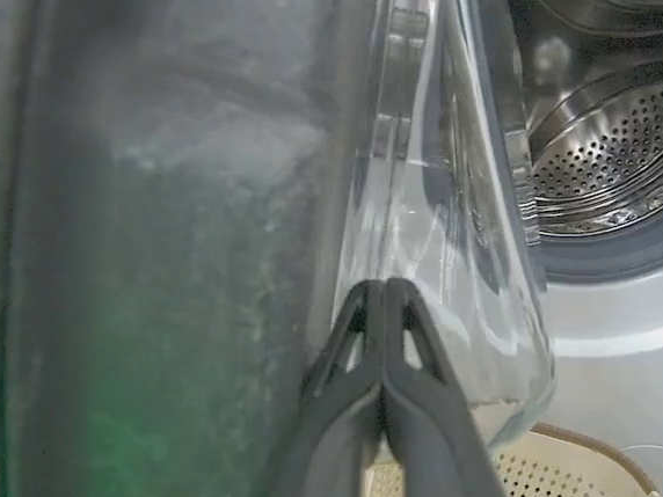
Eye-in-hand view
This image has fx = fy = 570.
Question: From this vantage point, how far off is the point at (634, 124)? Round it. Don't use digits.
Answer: Eighty-two centimetres.

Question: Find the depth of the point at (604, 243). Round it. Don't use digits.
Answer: Fifty-six centimetres.

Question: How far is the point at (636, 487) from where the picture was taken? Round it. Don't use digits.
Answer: Fifty-five centimetres.

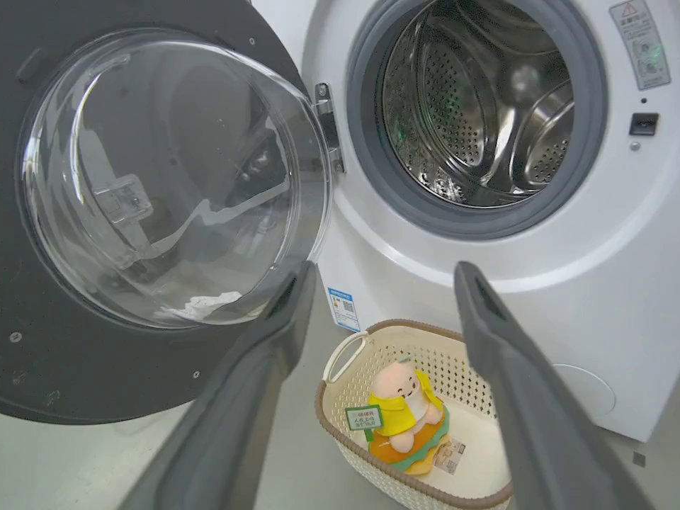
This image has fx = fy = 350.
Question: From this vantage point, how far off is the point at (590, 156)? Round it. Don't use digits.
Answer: Thirty-four centimetres.

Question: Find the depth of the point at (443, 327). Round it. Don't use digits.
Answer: Sixty centimetres.

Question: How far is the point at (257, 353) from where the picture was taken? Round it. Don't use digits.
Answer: Eight centimetres.

